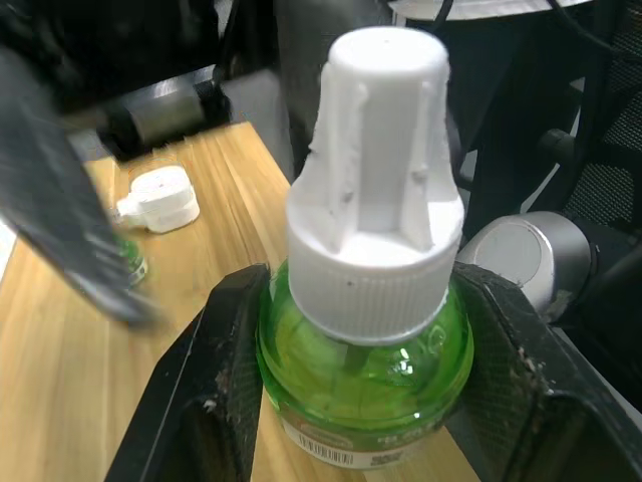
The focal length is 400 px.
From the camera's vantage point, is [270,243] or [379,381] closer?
[379,381]

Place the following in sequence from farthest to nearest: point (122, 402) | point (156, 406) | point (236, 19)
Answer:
point (122, 402)
point (236, 19)
point (156, 406)

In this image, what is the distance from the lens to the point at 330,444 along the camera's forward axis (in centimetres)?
6.8

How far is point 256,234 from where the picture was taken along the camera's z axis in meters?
0.33

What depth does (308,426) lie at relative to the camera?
6.8cm

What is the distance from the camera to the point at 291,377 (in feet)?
0.23

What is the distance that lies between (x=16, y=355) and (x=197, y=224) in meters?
0.15

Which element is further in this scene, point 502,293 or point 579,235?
point 579,235

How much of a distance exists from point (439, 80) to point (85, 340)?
0.28 m

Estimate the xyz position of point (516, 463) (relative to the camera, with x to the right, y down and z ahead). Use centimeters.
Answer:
(3.3, 3.7, 6.4)

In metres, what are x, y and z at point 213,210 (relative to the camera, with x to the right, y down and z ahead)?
(-0.094, -0.024, 0.359)

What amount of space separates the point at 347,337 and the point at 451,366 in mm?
20

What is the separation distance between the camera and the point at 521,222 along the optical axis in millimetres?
292

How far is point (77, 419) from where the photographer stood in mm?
223

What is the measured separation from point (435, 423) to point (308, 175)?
49mm

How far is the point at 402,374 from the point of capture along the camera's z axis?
6.5 centimetres

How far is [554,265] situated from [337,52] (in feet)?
0.88

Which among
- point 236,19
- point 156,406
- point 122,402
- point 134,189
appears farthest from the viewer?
point 134,189

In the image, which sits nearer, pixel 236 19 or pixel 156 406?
pixel 156 406

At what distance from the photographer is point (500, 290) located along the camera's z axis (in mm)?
72

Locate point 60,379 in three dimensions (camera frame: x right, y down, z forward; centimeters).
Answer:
(-15.7, 8.7, 24.1)

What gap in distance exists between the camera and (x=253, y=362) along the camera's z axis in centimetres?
7.2

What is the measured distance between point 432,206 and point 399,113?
0.048ft
